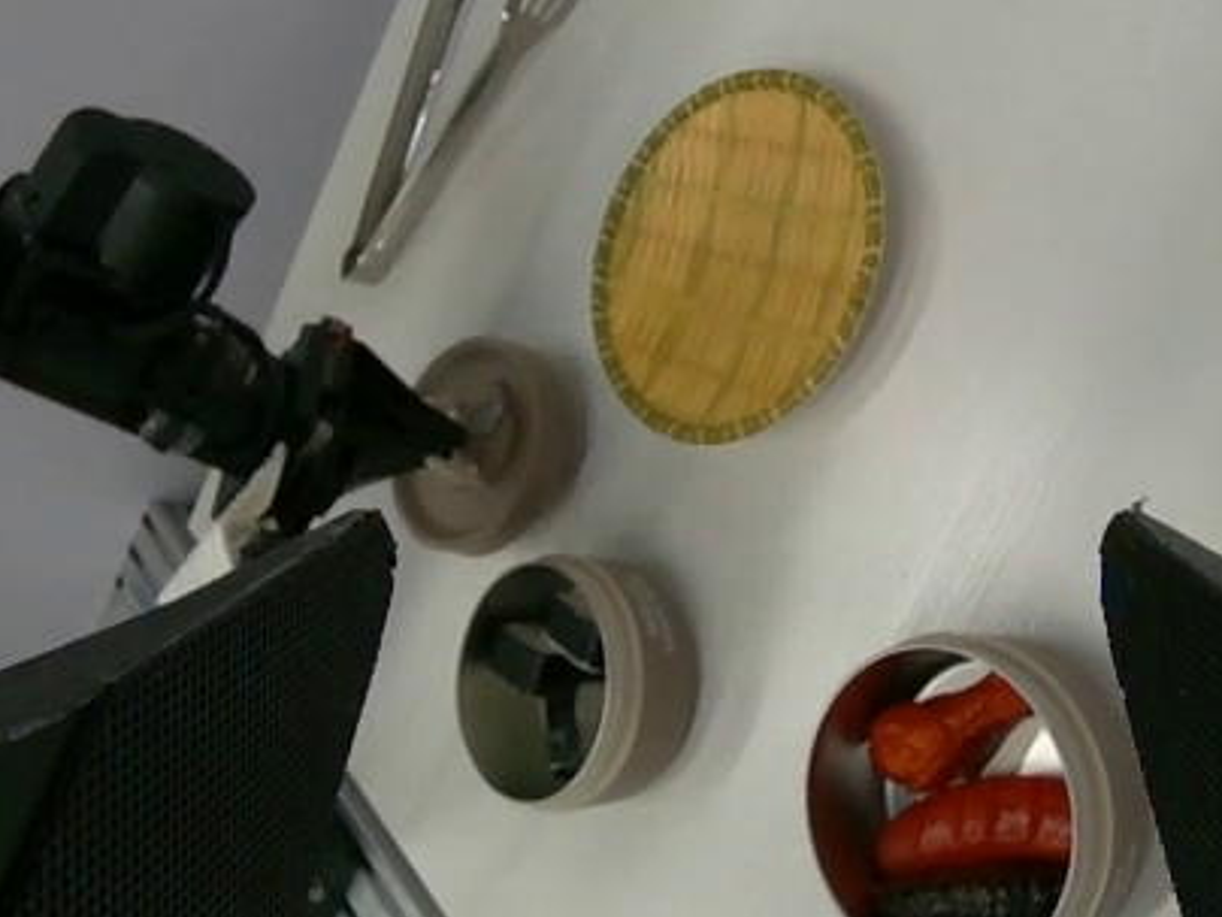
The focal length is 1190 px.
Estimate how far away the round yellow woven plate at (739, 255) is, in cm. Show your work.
Real size: about 17.6 cm
Opposite edges: (654, 424), (823, 86)
Size in the image = sqrt((823 - 654)^2 + (424 - 86)^2) = 378 px
Depth = focal length * real size / size in the image = 1190 * 17.6 / 378 = 55.4 cm
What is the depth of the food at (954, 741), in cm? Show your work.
Real size: about 2.9 cm
Opposite edges: (934, 699), (970, 773)
Size in the image = sqrt((970 - 934)^2 + (773 - 699)^2) = 82 px
Depth = focal length * real size / size in the image = 1190 * 2.9 / 82 = 42.1 cm
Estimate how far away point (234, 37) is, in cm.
84.0
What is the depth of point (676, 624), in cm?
55.1
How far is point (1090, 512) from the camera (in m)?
0.440
